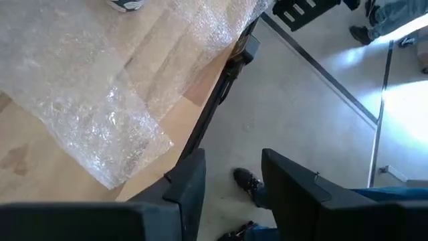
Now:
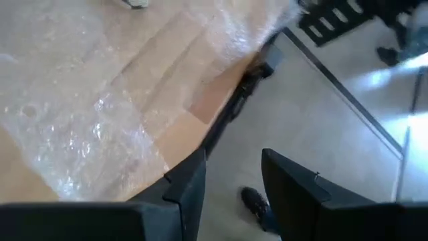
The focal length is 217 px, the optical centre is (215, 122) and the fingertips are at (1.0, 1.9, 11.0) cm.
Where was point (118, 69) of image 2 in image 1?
[121, 65]
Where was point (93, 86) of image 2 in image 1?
[103, 81]
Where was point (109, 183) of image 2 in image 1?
[128, 158]
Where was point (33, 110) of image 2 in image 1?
[60, 105]
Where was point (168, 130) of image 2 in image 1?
[169, 113]
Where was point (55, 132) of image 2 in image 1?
[80, 122]
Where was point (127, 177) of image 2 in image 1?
[141, 153]
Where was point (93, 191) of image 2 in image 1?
[115, 165]
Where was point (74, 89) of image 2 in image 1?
[89, 85]
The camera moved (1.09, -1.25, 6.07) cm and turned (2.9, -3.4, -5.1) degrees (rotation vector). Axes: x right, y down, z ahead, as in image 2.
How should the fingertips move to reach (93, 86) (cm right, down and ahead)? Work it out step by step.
In image 1: (103, 81)
Lens distortion: small
With the camera's turn undone = (103, 81) rotated by (-2.9, 3.4, 5.1) degrees = (123, 84)
Disparity in x = 123 - 93 = 30 px
Pixels from centre = 123 - 215 = -92 px
Depth = (focal length · move right - pixels from centre · move ahead) / disparity = (217 · 1.09 - (-92) · 6.07) / 30 = (236.53 - (-558.44)) / 30 = 794.97 / 30 = 26.5 cm
Right of the camera = (x - centre x) · depth / focal length = (93 - 215) · 26.5 / 217 = -14.9 cm
Down from the camera = (y - centre y) · depth / focal length = (86 - 122) · 26.5 / 217 = -4.4 cm
From the fingertips = (right, down, depth) - fingertips = (-14.9, -4.4, 26.5) - (1.0, 1.9, 11.0) = (-15.9, -6.3, 15.5) cm
If I closed now, would that point be between the fingertips? no
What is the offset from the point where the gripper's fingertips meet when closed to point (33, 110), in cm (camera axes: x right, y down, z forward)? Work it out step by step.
In image 1: (60, 105)
Lens distortion: small
With the camera's turn undone = (60, 105) rotated by (-2.9, 3.4, 5.1) degrees = (81, 104)
Disparity in x = 81 - 33 = 48 px
Pixels from centre = 81 - 215 = -134 px
Depth = (focal length · move right - pixels from centre · move ahead) / disparity = (217 · 1.09 - (-134) · 6.07) / 48 = (236.53 - (-813.38)) / 48 = 1049.91 / 48 = 21.9 cm
Right of the camera ≈ -18.7 cm
Down from the camera ≈ -1.2 cm
From the fingertips = (right, down, depth) - fingertips = (-18.7, -1.2, 21.9) - (1.0, 1.9, 11.0) = (-19.7, -3.1, 10.9) cm
If I closed now, would that point be between the fingertips? no
